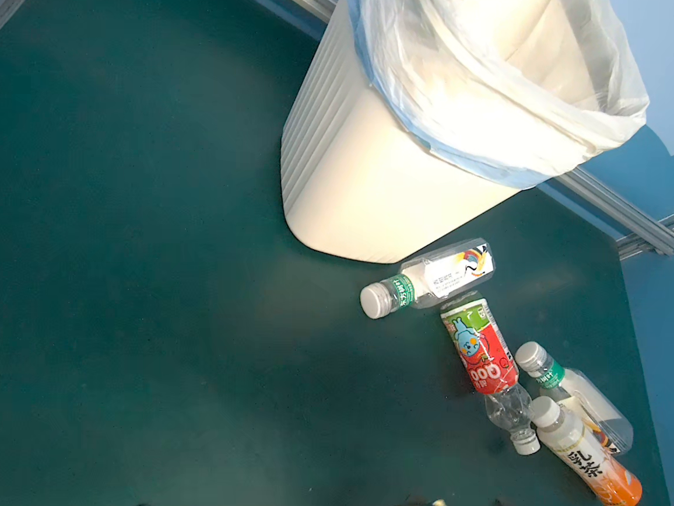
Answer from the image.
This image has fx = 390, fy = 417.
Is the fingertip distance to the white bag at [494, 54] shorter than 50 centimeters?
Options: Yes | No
Yes
